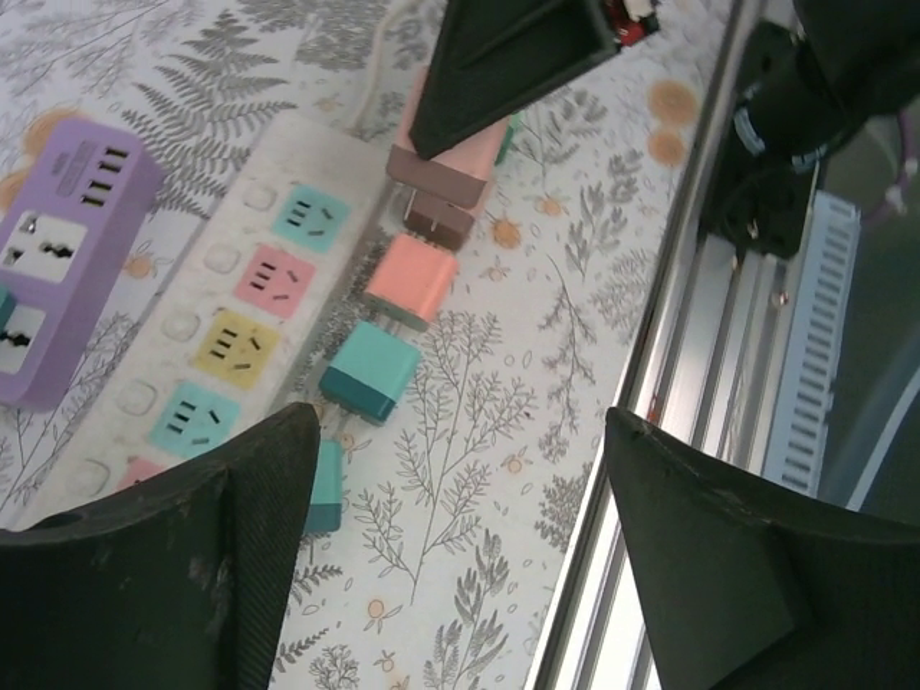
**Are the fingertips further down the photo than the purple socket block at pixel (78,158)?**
yes

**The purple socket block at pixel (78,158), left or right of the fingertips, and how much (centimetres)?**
20.9 cm left

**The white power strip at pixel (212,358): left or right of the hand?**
left

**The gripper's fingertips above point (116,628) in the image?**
yes

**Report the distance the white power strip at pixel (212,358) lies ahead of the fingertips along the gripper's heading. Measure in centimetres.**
9.7 cm

